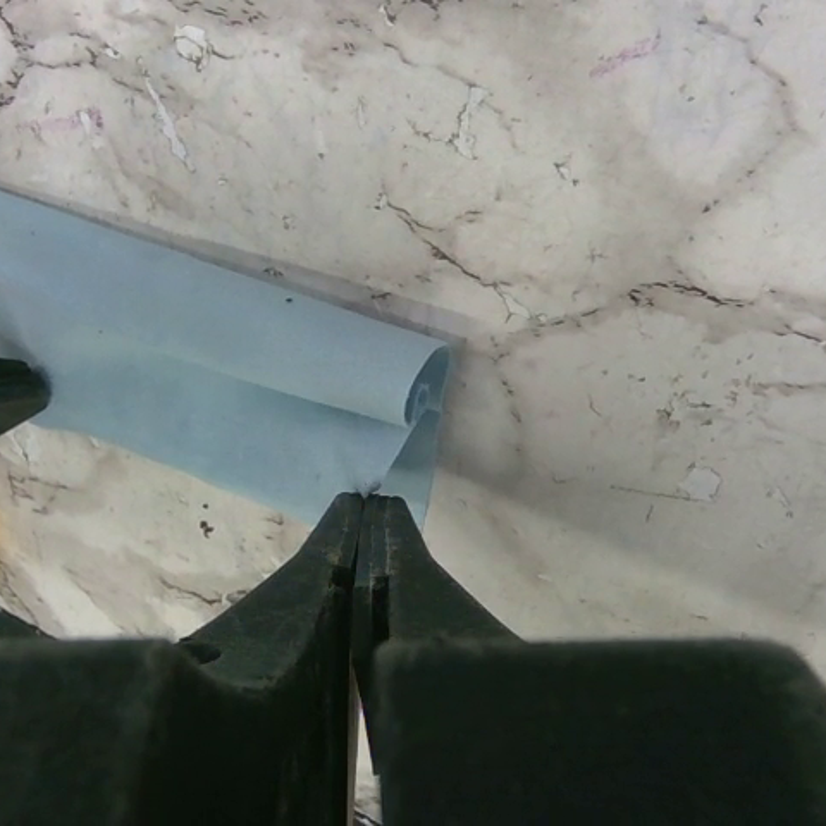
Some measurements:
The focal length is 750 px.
Centering the tool tip on the light blue cloth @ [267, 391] calls for a sideways translation of 2.4 cm left.
Projected onto the approach axis, the distance from the fingertips to the light blue cloth comes to 3.3 cm.
